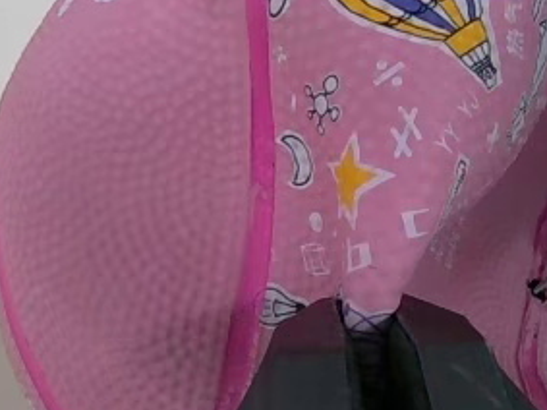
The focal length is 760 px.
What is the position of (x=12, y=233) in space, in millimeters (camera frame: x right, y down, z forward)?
(-43, 5, 126)

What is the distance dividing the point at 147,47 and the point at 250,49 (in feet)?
0.053

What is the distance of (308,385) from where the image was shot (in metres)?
0.072

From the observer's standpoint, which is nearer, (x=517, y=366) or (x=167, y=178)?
(x=167, y=178)

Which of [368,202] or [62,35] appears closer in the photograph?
[368,202]

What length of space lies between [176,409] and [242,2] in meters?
0.060

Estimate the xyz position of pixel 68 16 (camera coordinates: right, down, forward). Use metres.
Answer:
(-0.035, -0.032, 0.132)

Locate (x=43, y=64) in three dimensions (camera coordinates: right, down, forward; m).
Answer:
(-0.039, -0.023, 0.130)

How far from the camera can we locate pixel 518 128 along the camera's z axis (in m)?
0.108

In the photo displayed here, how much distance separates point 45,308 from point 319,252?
1.95 inches

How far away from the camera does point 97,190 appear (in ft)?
0.384

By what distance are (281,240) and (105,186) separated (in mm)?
31

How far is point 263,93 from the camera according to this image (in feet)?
0.356

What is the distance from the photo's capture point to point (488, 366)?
75mm

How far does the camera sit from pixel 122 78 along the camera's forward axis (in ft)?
0.382

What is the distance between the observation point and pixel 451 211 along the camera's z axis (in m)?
0.096

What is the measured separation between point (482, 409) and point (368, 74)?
46 millimetres

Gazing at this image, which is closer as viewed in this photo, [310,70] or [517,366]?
[310,70]

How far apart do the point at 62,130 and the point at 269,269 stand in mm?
42

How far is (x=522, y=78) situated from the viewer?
0.338 feet

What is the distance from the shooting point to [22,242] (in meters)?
0.125
